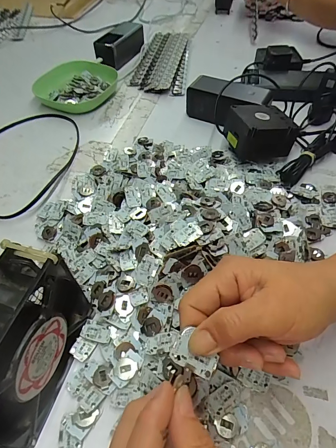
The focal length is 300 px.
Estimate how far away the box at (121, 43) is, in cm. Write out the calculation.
Edges: (96, 58), (140, 23)
Real size ≈ 12.5 cm
Size in the image = √((140 - 96)² + (58 - 23)²) = 56 px
Depth = focal length × real size / size in the image = 300 × 12.5 / 56 = 67.0 cm
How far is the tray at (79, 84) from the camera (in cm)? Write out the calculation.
Edges: (32, 86), (117, 86)
Real size ≈ 16.5 cm
Size in the image = 117 - 32 = 85 px
Depth = focal length × real size / size in the image = 300 × 16.5 / 85 = 58.2 cm
